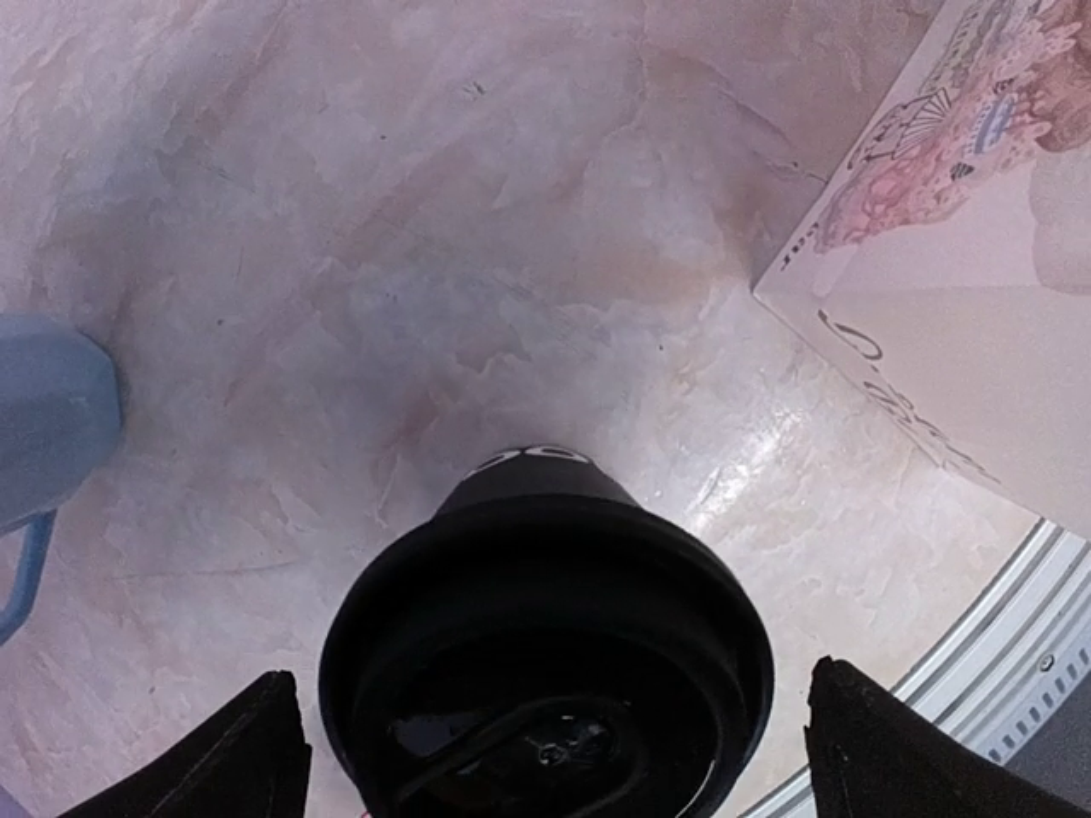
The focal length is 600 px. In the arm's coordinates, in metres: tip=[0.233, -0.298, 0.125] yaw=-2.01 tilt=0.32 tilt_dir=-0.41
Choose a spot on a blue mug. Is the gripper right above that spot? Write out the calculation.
Blue mug: pixel (51, 420)
Going straight down, the gripper lands at: (554, 707)
Error right in the image ≈ -0.168 m
Error up in the image ≈ 0.042 m
Image right, in the arm's axes = (cos(yaw), sin(yaw)) = (cos(-2.01), sin(-2.01)) = (-0.425, -0.905)
Image up, in the arm's axes = (-sin(yaw), cos(yaw)) = (0.905, -0.425)
Move = error right · image right + error up · image up = -0.168 · (-0.425, -0.905) + 0.042 · (0.905, -0.425) = (0.109, 0.134) m
Target = tip + move = (0.233, -0.298) + (0.109, 0.134) = (0.342, -0.164) m
Length of the move = √(0.109² + 0.134²) = 0.173 m
Lined up (within 0.02 m)? 0.173 ≥ 0.02, so no
